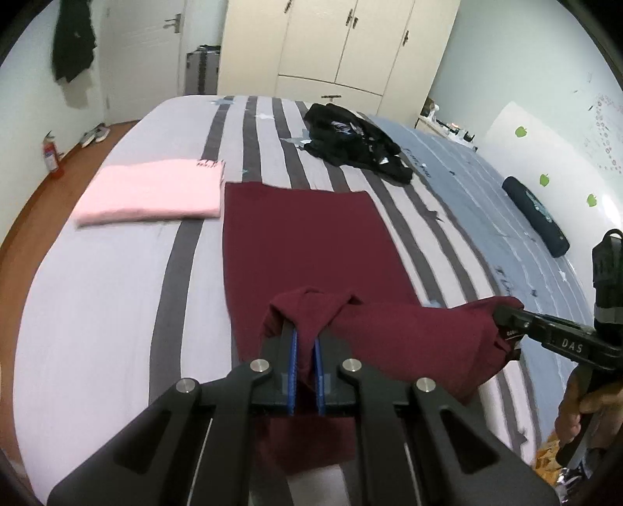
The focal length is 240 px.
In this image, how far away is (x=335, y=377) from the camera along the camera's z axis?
0.073 metres

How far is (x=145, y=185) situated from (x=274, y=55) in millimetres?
1340

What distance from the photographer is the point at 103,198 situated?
12.90 inches

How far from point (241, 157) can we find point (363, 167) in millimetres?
309

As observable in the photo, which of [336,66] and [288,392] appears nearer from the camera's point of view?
[288,392]

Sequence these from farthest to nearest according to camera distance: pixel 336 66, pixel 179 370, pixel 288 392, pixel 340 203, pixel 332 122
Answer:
pixel 336 66
pixel 332 122
pixel 340 203
pixel 179 370
pixel 288 392

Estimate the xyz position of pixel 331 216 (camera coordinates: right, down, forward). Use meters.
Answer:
(0.047, -0.073, 0.421)

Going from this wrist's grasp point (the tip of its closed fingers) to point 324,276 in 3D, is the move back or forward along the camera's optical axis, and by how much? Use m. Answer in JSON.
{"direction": "forward", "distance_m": 0.208}

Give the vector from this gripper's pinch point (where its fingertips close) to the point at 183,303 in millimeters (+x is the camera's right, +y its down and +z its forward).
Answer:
(-158, 24, 152)

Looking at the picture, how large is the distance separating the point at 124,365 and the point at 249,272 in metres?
0.213

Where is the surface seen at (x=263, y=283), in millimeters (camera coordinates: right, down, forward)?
(-54, 34, 312)

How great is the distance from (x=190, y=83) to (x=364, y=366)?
6.160ft

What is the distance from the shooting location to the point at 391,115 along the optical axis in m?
1.525

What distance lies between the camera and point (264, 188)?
431 mm

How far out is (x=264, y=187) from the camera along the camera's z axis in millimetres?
433

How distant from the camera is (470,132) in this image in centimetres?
128.6

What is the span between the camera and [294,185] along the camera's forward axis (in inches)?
19.20

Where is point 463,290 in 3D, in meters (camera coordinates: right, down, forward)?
(0.305, 0.063, 0.386)

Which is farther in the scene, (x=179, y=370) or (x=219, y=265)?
(x=219, y=265)

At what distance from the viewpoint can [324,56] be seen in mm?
1138

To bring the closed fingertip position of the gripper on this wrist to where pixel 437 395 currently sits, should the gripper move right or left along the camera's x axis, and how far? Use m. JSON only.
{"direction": "right", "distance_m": 0.042}

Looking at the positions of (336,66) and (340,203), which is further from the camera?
(336,66)

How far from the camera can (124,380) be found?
19.9 centimetres

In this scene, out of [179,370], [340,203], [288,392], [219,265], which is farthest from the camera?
[340,203]

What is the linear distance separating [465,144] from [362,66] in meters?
0.863

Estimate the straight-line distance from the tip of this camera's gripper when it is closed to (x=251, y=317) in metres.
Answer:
0.168

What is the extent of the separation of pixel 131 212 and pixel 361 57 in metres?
1.642
